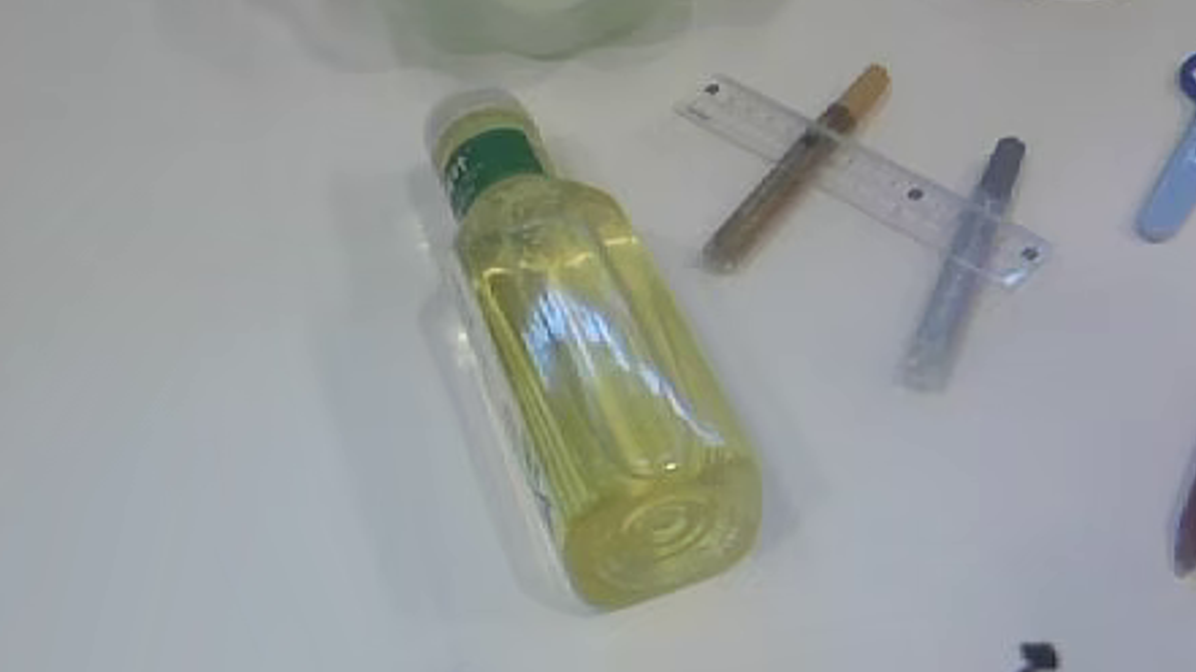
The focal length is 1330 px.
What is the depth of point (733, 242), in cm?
49.1
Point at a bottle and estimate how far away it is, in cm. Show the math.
Position in the image: (630, 448)
Edges: (499, 372), (671, 299)
Apparent size = sqrt((671 - 499)**2 + (372 - 299)**2) = 187 px
Physical size ~ 5.7 cm
Distance = focal length * physical size / apparent size = 1330 * 5.7 / 187 = 40.5 cm
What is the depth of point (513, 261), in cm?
41.6
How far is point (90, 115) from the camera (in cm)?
55.4
